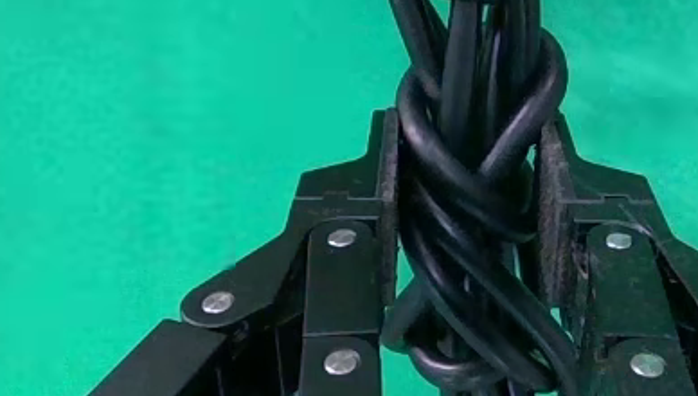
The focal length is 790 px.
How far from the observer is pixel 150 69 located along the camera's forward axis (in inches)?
12.90

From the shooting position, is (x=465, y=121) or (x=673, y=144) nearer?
(x=465, y=121)

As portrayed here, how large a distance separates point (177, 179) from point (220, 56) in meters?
0.06

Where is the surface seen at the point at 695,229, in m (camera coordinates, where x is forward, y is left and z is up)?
(0.276, -0.126, -0.012)

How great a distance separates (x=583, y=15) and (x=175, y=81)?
0.17 meters

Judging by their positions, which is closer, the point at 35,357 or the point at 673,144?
the point at 673,144

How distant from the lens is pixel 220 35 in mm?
316

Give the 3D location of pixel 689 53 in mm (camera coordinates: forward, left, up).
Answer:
(264, -121, 51)

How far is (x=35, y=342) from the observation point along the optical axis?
37.4 centimetres

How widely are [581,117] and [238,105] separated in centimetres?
13.6

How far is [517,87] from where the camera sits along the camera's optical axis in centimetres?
15.0

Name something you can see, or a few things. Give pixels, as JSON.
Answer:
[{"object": "knotted power cord", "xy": [470, 143]}]

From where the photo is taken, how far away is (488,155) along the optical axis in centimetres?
15.0

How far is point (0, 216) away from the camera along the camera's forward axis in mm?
365

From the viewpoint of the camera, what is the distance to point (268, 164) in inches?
12.65

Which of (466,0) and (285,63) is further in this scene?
(285,63)

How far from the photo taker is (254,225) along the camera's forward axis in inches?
12.94

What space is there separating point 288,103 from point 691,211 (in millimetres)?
159
